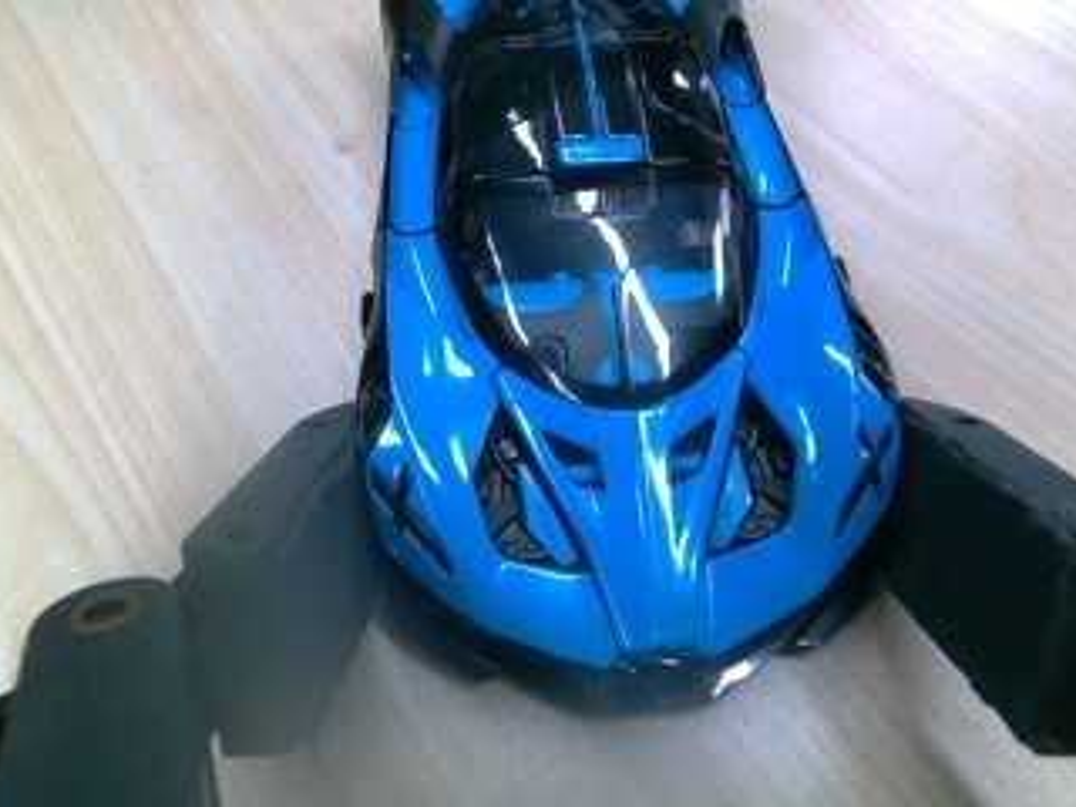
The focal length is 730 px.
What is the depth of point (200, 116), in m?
0.15
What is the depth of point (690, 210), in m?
0.10
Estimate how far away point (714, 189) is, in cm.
10.0
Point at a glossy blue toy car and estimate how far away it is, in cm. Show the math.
Position in the image: (623, 401)
Endpoints: (368, 354), (882, 354)
Apparent span = 882 - 368 = 514 px
Physical span ≈ 5.9 cm
Distance from the camera = focal length · physical span / apparent span = 730 · 5.9 / 514 = 8.4 cm
